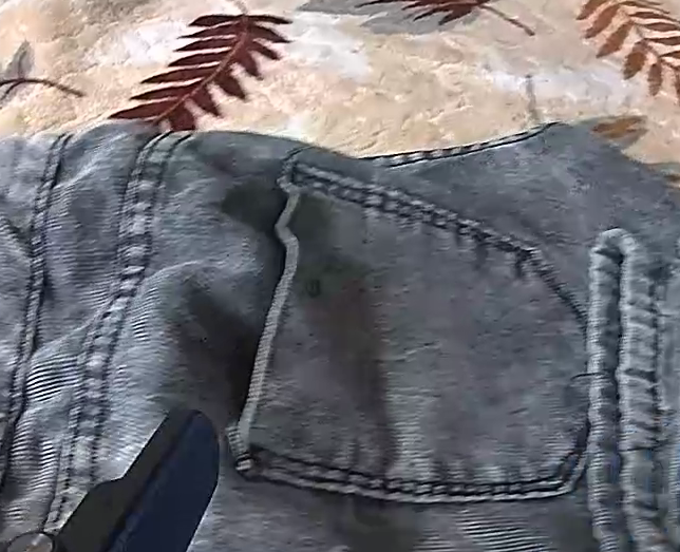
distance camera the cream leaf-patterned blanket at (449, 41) About 356 millimeters.
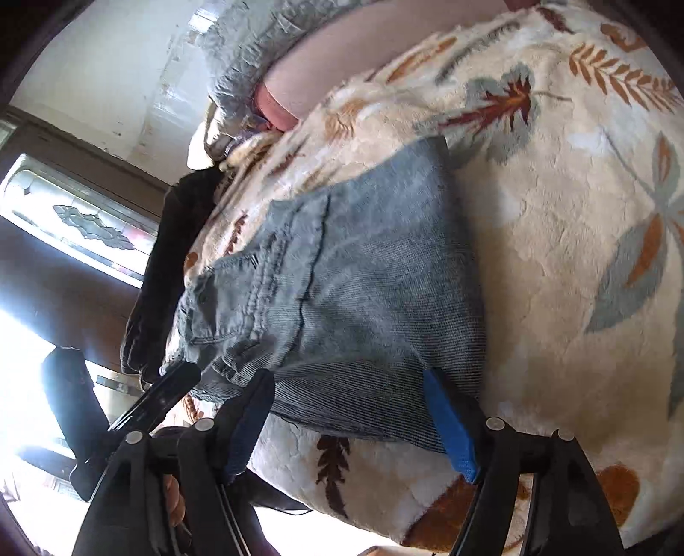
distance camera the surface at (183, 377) About 156 millimeters.
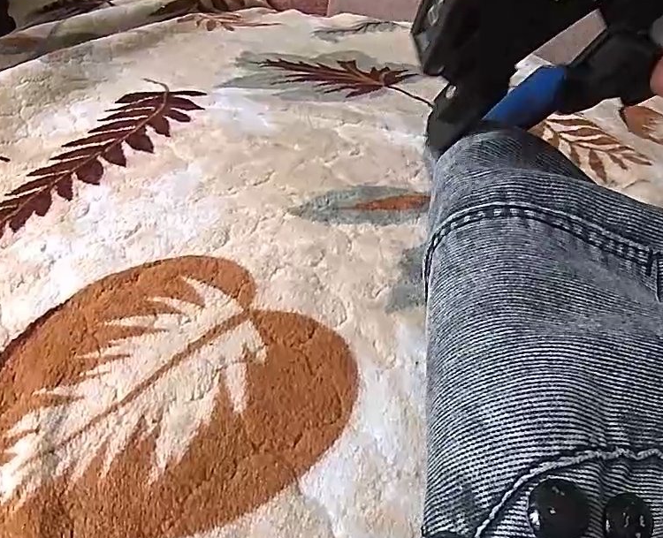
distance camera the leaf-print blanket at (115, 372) About 162 millimeters.
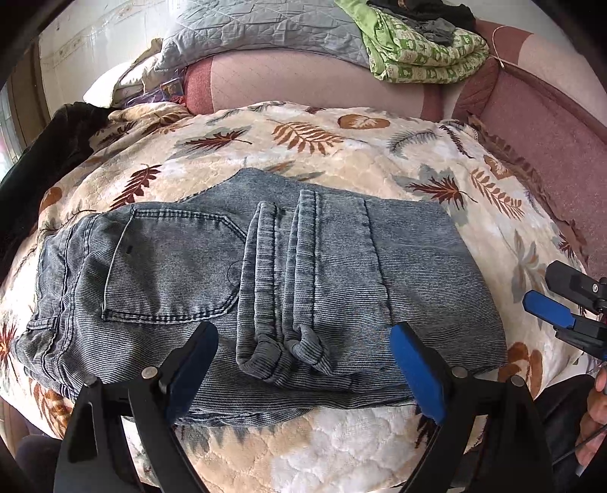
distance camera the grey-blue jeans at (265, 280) About 164 millimeters.
